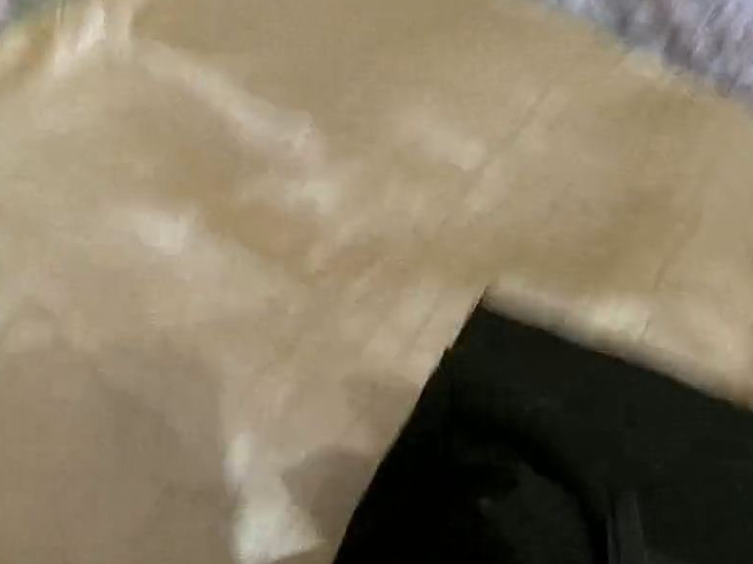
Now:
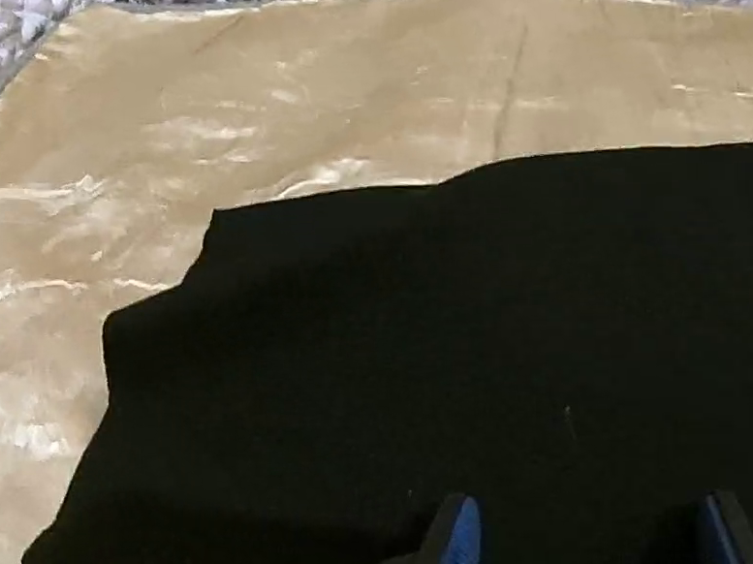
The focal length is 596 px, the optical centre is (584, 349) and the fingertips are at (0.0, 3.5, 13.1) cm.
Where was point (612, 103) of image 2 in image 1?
out of view
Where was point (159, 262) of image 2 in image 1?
[406, 325]
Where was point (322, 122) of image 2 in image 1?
[578, 211]
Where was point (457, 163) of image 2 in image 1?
[719, 353]
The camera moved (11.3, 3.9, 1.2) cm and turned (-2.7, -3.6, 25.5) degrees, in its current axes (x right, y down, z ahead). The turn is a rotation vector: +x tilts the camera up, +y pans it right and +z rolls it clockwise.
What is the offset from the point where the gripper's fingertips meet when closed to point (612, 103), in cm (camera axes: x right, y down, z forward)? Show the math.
Match in image 1: out of view, so can't triangulate
Depth: about 26.0 cm
Right of the camera: about 1.3 cm
Down from the camera: about -11.4 cm
Offset = (right, down, depth) - fingertips = (1.3, -11.4, 26.0) - (0.0, 3.5, 13.1) = (1.3, -14.9, 12.9) cm
Is that point where the fingertips would close? no
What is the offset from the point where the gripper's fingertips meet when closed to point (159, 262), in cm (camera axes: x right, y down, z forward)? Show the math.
Match in image 1: (406, 325)
Lens distortion: too large to triangulate
Depth: about 18.3 cm
Right of the camera: about -16.2 cm
Down from the camera: about -3.3 cm
Offset = (right, down, depth) - fingertips = (-16.2, -3.3, 18.3) - (0.0, 3.5, 13.1) = (-16.2, -6.8, 5.2) cm
Is that point where the fingertips would close? no
